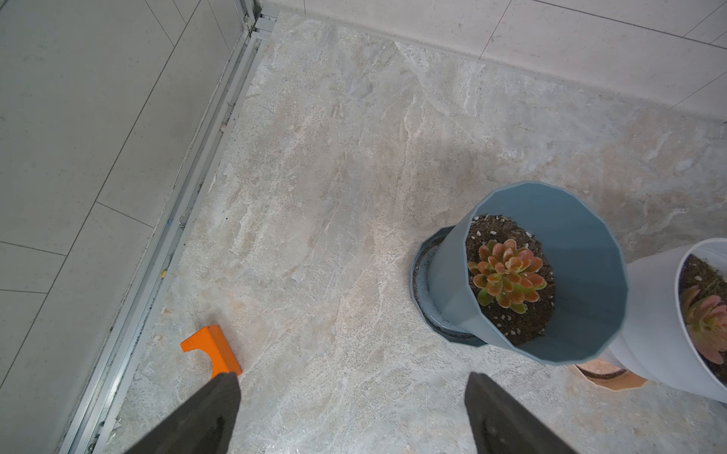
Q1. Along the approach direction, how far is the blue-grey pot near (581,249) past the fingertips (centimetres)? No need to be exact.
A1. 14 cm.

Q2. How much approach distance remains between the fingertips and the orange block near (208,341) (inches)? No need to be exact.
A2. 5 in.

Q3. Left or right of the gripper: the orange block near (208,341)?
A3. Left.

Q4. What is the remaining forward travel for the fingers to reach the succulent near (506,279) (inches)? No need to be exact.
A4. 5 in.

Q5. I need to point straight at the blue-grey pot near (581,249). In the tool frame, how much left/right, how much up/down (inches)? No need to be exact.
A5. Right: 8 in and down: 1 in.

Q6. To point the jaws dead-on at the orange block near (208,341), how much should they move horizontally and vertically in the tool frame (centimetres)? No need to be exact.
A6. Left: 15 cm and down: 12 cm.

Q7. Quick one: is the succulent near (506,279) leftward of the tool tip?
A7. No.

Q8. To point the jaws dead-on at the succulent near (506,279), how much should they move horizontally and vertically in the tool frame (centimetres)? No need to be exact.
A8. Right: 14 cm and down: 5 cm.

